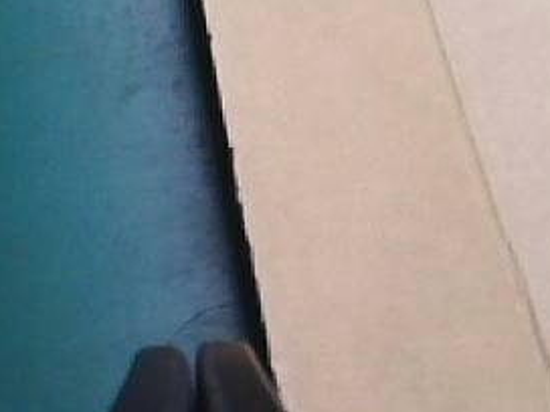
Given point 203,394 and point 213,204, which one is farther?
point 213,204

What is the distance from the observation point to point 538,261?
1.125ft

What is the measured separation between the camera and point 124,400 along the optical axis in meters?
0.101

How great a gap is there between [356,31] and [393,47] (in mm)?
14

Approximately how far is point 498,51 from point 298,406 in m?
0.151

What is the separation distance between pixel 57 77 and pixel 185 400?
274 mm

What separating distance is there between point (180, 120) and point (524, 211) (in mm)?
122

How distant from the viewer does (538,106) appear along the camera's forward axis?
365mm

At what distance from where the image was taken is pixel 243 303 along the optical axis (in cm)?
33.4

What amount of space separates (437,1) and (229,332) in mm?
148

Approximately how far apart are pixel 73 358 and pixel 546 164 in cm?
17.4

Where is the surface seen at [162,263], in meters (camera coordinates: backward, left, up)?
(-0.337, 0.038, -0.020)

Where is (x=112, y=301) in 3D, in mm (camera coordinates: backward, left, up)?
(-330, 54, -32)

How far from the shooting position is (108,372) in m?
0.321

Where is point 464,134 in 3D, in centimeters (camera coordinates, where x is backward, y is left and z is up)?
(-35.7, -6.6, 2.5)

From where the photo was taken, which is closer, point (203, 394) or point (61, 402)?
point (203, 394)

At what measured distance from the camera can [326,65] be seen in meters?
0.357

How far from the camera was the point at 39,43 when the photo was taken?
0.362m

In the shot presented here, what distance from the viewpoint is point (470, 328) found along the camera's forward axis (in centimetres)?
33.1

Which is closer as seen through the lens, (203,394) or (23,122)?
(203,394)

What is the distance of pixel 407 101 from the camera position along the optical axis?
0.358m
